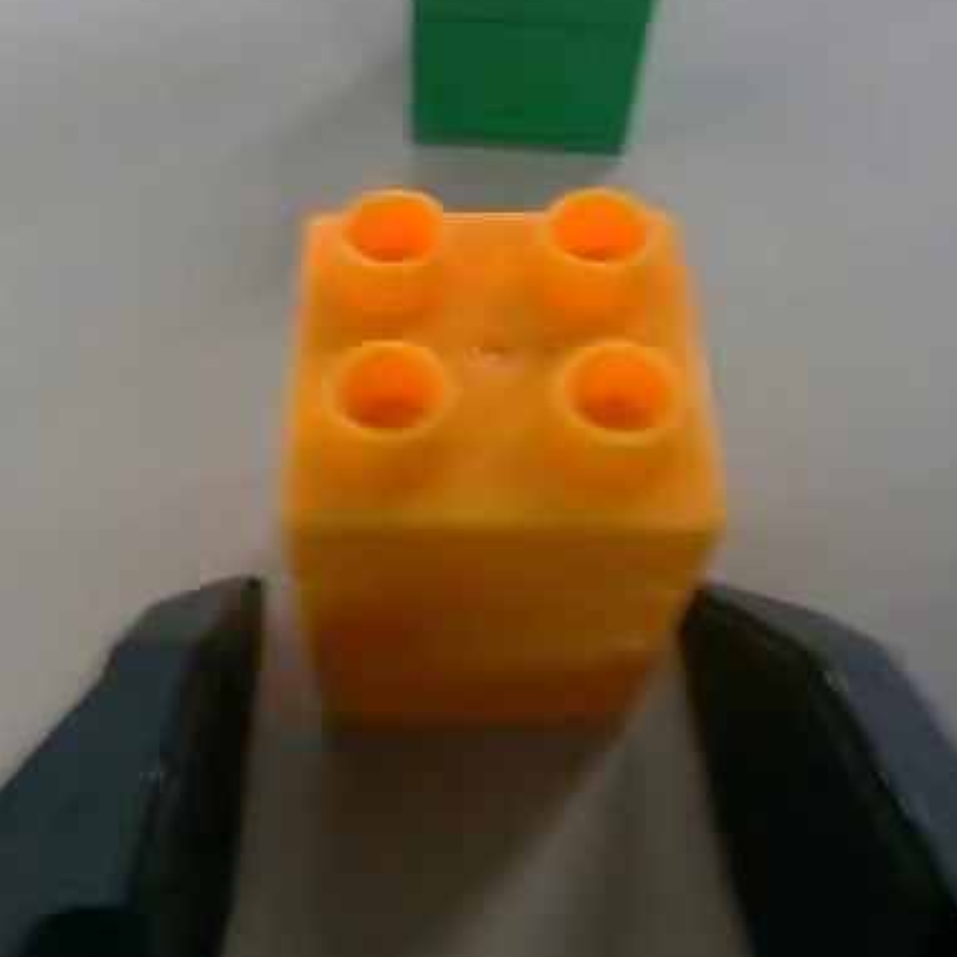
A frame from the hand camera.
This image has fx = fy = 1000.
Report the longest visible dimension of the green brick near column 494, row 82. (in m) 0.030 m
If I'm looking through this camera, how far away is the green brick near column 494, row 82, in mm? 137 mm
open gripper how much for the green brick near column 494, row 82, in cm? 1.7 cm
